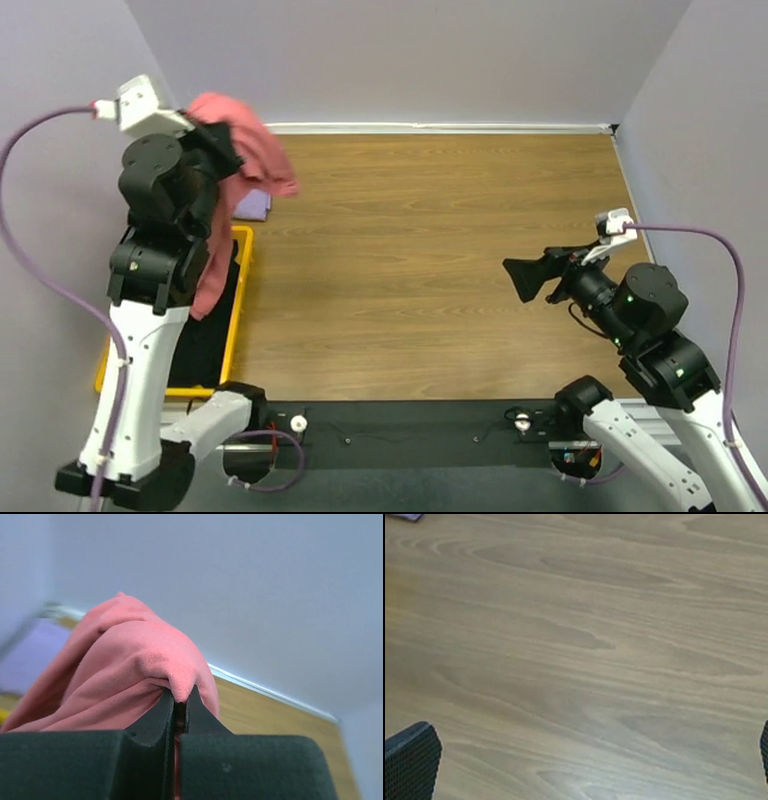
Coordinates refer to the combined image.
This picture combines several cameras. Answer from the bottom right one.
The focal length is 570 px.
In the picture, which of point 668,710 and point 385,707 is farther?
point 385,707

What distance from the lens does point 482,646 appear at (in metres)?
0.57

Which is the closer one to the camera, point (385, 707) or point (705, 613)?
point (705, 613)

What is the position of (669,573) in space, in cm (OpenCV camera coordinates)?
(8.8, -7.9, 52.9)

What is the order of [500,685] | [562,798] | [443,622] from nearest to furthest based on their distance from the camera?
[562,798]
[500,685]
[443,622]

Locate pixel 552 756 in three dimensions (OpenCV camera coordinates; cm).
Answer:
(-2.0, 8.4, 47.9)

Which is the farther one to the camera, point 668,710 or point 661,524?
point 661,524

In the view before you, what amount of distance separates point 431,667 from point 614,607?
19.4 cm

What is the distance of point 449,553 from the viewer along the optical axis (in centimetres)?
65.8

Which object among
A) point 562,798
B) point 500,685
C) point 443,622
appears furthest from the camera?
point 443,622

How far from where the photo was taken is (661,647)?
49.4 centimetres

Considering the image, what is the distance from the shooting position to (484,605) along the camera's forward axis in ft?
1.95

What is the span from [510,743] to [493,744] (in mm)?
17

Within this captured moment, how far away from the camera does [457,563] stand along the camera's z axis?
25.32 inches

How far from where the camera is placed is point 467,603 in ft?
1.99

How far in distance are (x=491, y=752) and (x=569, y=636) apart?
12.7cm

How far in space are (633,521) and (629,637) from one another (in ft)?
0.46

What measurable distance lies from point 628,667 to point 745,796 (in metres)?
0.15

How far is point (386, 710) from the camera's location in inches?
22.51

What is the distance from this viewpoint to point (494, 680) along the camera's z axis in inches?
21.33

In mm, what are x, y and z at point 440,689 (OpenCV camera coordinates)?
(-131, 31, 561)

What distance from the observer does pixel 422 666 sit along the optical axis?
1.914ft

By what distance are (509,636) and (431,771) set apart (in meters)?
0.42
